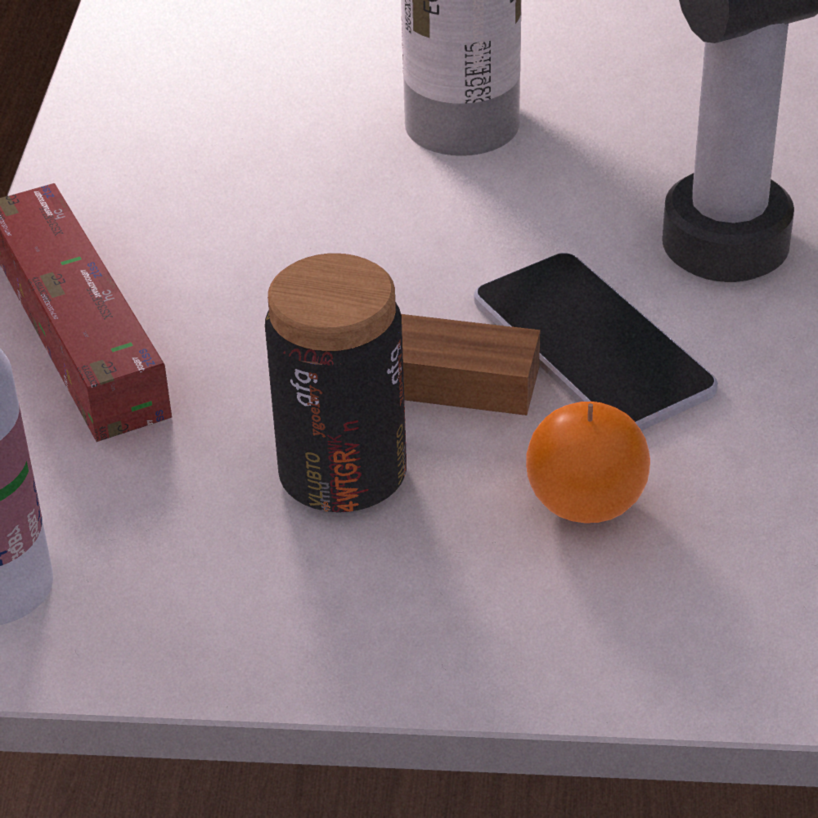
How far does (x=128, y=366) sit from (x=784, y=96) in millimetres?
510

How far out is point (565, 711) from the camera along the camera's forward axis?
968 mm

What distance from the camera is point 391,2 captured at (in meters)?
1.46

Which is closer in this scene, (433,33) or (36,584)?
(36,584)

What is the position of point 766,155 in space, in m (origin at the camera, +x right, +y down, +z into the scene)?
(0.206, -0.146, 1.173)

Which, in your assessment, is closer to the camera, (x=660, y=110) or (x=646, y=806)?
(x=660, y=110)

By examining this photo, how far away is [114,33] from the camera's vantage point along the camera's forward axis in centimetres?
143.9

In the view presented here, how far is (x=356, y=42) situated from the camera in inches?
56.00

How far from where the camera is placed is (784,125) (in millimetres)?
1332

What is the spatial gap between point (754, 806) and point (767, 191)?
0.82m

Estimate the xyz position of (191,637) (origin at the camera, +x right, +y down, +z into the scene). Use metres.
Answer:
(-0.108, 0.113, 1.009)

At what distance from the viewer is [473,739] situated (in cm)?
96.2

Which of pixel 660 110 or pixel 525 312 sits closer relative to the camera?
pixel 525 312

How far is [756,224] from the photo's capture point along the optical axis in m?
1.19

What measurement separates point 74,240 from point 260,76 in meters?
0.26

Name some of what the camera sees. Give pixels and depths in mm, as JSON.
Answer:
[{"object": "block", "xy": [469, 364], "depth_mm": 1117}, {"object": "box", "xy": [81, 315], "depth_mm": 1138}]

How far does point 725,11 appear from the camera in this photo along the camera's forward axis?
3.563ft

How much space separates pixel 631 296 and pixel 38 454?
0.36 metres
